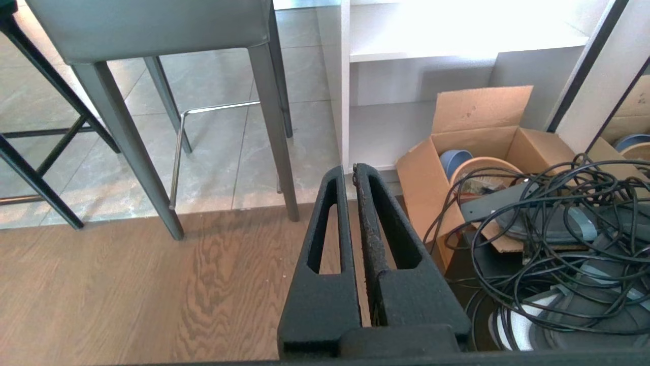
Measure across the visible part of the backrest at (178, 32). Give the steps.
Real size: about 37.2 cm
Edge pixels: (45, 32), (268, 32)
Size in the image = 268 - 45 = 223 px
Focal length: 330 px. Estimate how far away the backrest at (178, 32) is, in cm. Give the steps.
Distance from the camera = focal length * real size / size in the image = 330 * 37.2 / 223 = 55.0 cm
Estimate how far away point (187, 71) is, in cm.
168.4
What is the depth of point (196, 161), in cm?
118.9
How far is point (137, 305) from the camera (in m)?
0.818
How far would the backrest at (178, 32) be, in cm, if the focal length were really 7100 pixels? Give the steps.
Distance from the camera = focal length * real size / size in the image = 7100 * 37.2 / 223 = 1184.4 cm
